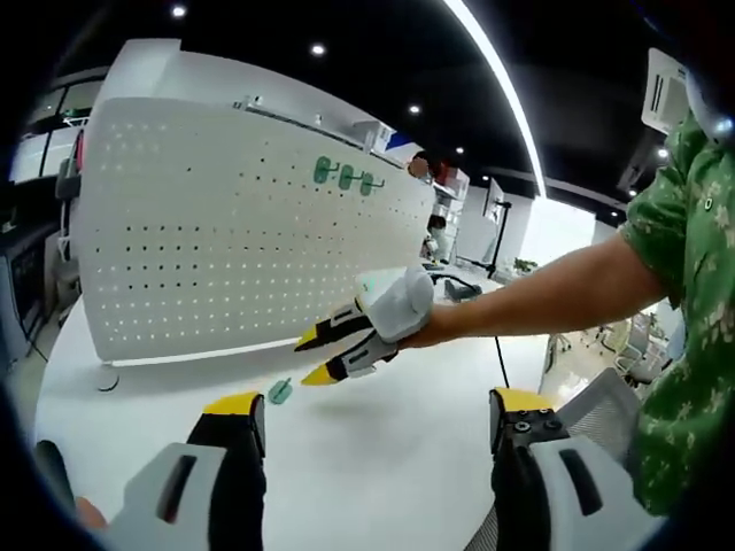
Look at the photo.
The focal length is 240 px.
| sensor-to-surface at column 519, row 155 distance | 11.2ft |
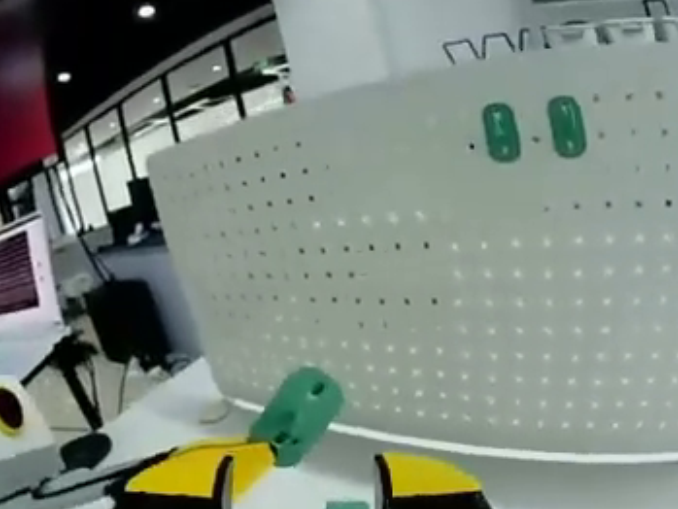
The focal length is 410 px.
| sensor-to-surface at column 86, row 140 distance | 17.2ft |
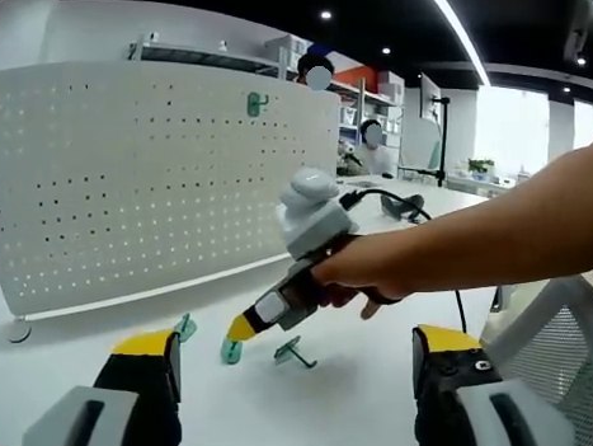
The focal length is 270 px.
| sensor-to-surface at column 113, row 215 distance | 1.1ft |
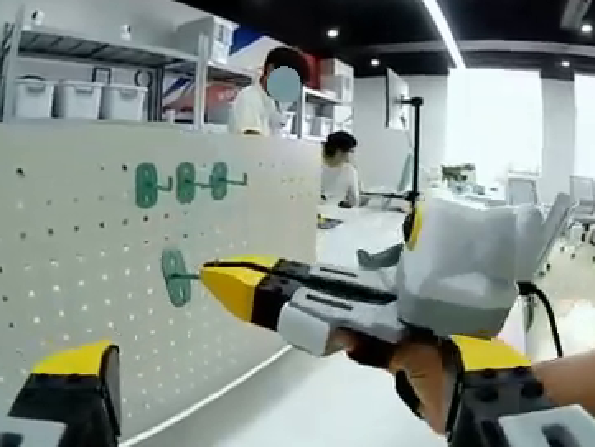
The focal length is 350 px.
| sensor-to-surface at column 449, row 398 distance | 0.3ft |
